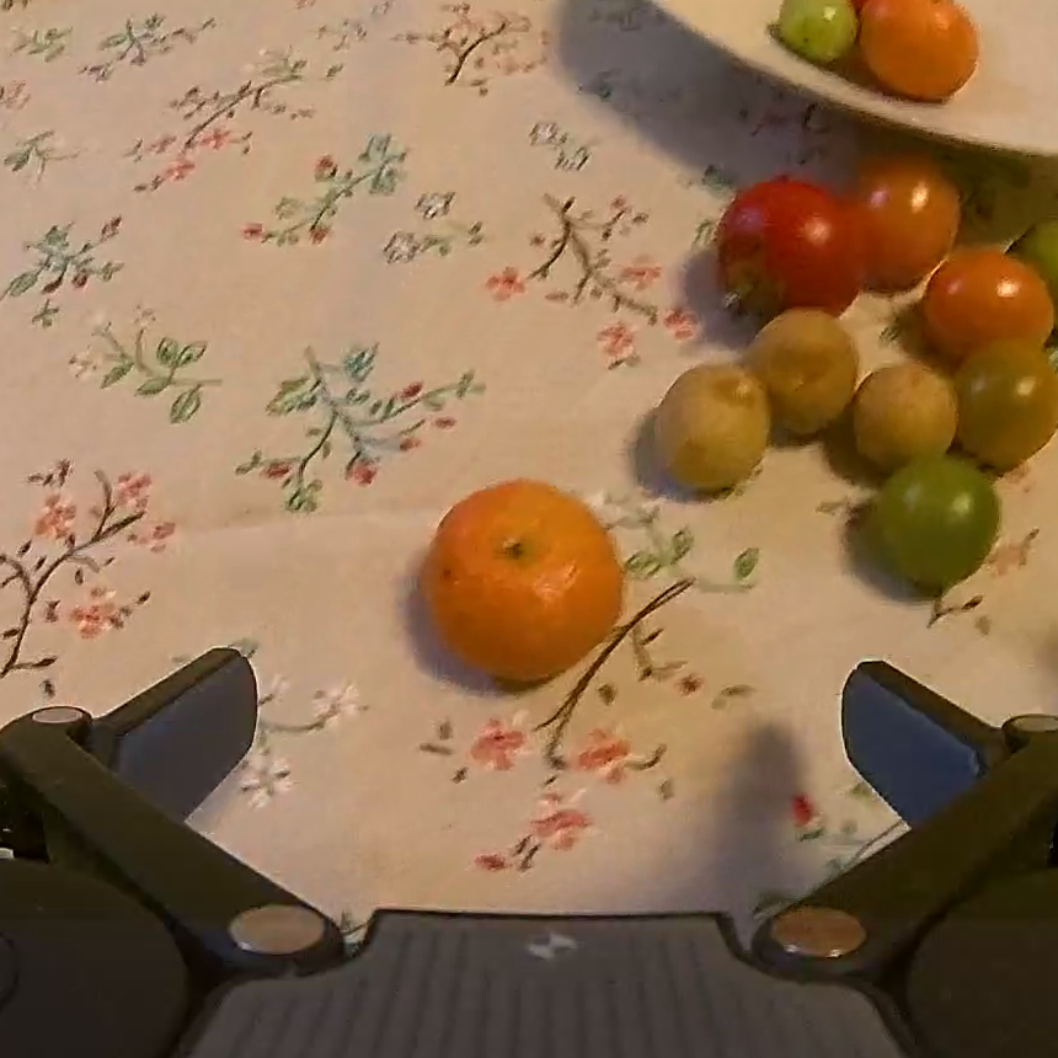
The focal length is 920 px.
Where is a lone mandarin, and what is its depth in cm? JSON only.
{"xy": [524, 576], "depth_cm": 15.7}
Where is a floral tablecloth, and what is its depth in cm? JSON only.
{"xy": [183, 300], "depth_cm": 22.5}
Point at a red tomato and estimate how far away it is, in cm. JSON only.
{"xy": [790, 242], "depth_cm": 20.5}
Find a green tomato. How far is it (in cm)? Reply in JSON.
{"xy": [934, 518], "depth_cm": 17.4}
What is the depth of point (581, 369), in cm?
21.6
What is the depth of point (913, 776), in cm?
11.2
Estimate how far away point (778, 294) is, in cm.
20.8
